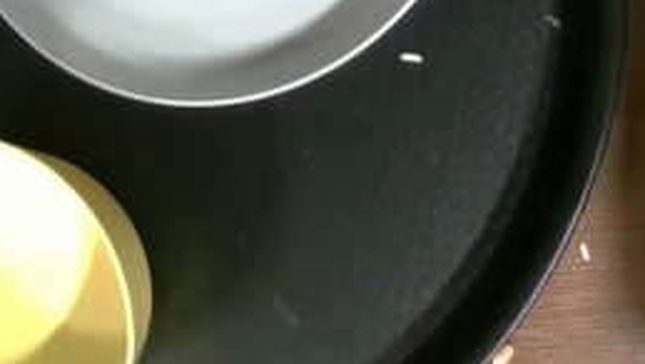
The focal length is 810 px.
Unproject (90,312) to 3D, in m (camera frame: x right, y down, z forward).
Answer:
(-0.082, 0.046, 0.282)

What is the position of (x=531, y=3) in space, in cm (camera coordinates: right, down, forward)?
(6.6, -5.7, 26.0)

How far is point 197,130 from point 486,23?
0.105 meters

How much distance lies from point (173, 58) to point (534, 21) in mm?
122

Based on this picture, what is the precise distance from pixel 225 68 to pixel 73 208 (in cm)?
7.3

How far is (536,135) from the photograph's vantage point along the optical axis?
0.873 feet

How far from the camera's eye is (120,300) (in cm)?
26.9

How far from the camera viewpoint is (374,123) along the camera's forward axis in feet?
0.899

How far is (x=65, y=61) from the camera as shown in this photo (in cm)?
27.3

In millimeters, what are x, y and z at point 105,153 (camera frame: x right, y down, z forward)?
(-80, -11, 292)

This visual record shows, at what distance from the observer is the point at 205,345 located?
29.7 cm

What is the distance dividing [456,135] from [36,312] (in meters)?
0.161

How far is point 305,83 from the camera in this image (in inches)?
10.85

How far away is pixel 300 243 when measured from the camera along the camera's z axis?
0.285 meters

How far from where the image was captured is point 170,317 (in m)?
0.297

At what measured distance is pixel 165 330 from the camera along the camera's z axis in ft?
0.978

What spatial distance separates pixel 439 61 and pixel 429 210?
5.0 centimetres

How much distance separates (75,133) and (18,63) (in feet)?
0.113
